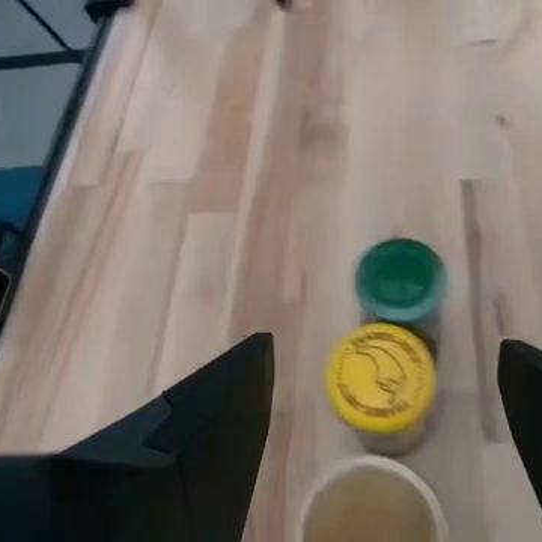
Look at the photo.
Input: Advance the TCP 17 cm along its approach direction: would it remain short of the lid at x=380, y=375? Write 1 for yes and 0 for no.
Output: 0
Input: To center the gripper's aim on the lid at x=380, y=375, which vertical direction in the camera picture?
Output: down
